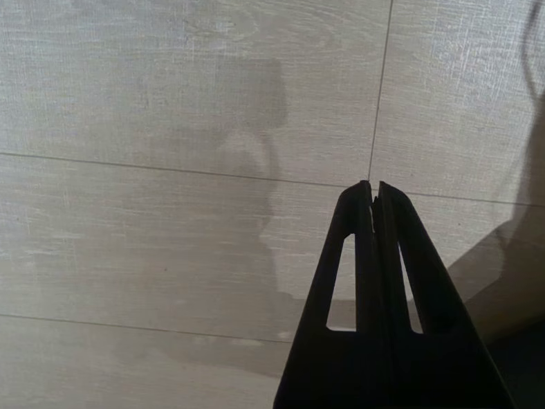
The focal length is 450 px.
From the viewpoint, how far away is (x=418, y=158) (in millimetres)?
424

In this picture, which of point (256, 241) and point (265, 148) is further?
point (256, 241)

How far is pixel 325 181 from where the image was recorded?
1.464 feet

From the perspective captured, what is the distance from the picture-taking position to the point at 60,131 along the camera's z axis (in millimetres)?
471

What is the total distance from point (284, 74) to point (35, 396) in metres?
0.517

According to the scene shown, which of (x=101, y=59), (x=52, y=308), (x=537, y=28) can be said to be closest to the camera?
(x=537, y=28)

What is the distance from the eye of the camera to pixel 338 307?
19.26 inches

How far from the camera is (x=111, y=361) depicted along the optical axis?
1.872 ft

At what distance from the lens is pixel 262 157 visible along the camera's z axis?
44.8cm

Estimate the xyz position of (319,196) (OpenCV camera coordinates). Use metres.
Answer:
(0.049, -0.008, 0.453)

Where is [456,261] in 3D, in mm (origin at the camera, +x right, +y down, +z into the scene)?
(196, 61, 456)

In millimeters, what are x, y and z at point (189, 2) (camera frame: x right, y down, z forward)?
(-70, -176, 408)

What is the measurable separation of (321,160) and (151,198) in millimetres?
180

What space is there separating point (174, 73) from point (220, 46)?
5.1 cm

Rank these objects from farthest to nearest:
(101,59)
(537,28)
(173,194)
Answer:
(173,194) → (101,59) → (537,28)

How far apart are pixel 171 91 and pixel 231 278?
0.204 metres

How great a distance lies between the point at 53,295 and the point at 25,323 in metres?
0.058

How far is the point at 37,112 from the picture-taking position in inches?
18.42

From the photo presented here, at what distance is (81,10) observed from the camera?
1.396 feet

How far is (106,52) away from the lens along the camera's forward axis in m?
0.435

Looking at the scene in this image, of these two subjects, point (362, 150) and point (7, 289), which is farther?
point (7, 289)

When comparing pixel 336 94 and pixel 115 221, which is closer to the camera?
pixel 336 94

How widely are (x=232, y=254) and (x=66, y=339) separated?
241 millimetres
